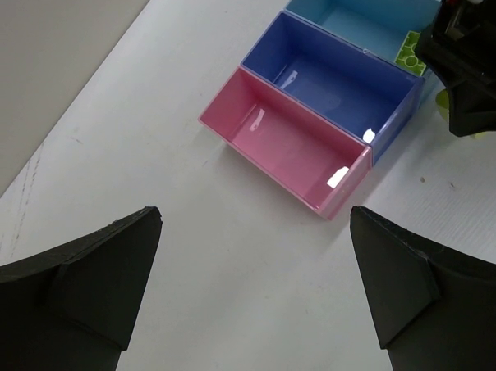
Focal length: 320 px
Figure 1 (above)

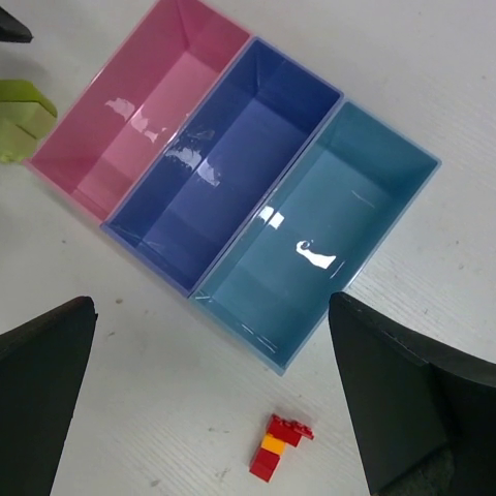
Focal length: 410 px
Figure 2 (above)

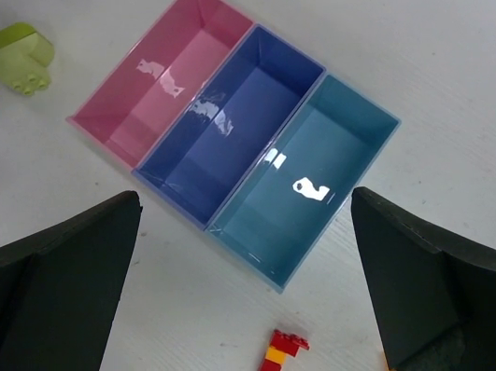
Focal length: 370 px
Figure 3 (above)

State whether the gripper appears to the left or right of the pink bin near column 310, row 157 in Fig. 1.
left

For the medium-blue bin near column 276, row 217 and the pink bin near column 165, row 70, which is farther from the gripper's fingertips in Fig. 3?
the pink bin

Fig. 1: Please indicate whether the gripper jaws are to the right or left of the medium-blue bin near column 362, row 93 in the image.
left

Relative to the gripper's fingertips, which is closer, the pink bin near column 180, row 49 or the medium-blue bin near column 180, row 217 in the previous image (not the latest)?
the medium-blue bin

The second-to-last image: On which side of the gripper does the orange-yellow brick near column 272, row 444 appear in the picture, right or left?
right

